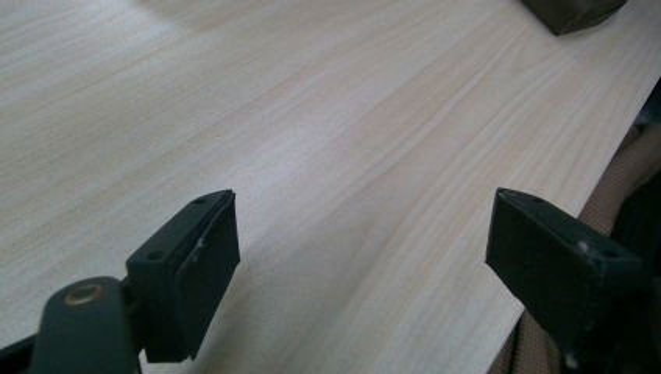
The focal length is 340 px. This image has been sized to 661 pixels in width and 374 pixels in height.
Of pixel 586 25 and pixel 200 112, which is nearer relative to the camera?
pixel 200 112

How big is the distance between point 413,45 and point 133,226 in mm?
166

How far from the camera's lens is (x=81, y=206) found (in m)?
0.12

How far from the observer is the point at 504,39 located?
21.1 cm

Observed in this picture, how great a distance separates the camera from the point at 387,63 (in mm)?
181

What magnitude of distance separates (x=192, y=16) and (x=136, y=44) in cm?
3.1

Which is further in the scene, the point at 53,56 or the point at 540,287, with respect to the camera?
the point at 53,56

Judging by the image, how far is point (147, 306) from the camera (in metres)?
0.07

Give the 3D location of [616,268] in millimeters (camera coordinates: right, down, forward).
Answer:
(51, 15, 60)

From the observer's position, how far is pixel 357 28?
0.611ft

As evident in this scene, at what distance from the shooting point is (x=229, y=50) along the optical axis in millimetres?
162

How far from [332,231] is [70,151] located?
105 millimetres

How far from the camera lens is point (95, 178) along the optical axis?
0.12 meters

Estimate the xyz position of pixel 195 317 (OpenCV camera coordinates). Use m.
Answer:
(-0.029, 0.028, 0.072)

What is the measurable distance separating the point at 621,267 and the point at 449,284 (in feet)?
0.27

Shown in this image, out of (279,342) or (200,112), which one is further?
(200,112)

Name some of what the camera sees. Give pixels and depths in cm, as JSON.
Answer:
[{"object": "pouch", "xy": [571, 14], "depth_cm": 21.2}]

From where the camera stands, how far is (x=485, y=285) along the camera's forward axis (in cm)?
14.2
